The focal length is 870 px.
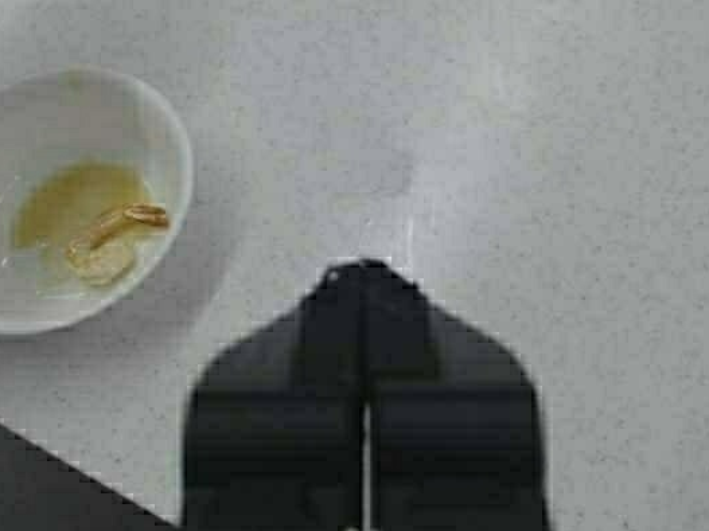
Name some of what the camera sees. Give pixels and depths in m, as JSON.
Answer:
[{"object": "shrimp", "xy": [110, 234], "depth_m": 0.445}, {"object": "white bowl", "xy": [10, 151], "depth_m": 0.459}]

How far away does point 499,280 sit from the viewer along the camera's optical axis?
419 millimetres

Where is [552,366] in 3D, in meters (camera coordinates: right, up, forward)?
(0.091, -0.047, 0.397)

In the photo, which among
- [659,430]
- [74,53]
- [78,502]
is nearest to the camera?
[659,430]

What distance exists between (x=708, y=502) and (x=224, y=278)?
249mm

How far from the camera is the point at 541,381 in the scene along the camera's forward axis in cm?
39.5

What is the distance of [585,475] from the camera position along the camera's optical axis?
37.5 cm

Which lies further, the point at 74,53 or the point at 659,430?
the point at 74,53

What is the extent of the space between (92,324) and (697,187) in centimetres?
31.2

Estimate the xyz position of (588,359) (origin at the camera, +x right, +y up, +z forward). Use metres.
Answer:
(0.108, -0.044, 0.396)

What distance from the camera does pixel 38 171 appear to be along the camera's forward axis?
0.47 m

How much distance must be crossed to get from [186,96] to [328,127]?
0.288 feet

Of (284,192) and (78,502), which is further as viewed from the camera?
(78,502)

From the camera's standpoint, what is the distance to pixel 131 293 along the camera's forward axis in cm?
44.7

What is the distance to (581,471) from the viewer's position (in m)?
0.38

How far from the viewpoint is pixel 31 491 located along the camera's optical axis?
1.19 metres

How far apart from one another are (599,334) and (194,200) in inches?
8.71

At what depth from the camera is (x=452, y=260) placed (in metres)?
0.43
